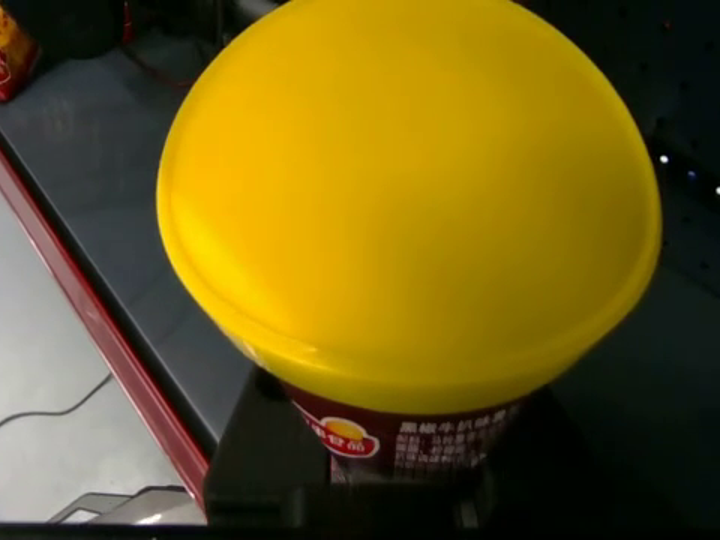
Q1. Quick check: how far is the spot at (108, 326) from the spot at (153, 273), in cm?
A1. My estimate is 4.6 cm.

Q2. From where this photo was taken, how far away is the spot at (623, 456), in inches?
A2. Maybe 10.4 in.

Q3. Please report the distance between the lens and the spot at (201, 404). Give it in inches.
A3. It's about 11.2 in away.

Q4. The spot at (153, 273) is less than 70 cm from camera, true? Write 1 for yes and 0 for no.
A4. 1

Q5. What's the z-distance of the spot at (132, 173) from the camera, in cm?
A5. I'd say 37.8 cm.

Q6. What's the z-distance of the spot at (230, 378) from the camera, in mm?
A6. Close to 292 mm.

